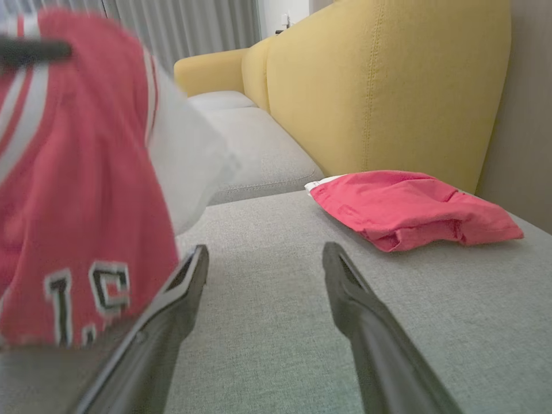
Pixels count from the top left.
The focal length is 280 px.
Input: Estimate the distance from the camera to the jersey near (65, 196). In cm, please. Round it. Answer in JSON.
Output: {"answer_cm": 14}
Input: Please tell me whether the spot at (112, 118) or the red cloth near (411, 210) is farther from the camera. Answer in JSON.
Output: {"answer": "red cloth near (411, 210)"}
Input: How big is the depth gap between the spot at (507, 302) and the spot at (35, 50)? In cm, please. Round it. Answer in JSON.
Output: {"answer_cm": 8}
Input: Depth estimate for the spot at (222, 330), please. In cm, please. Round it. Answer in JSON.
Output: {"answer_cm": 20}
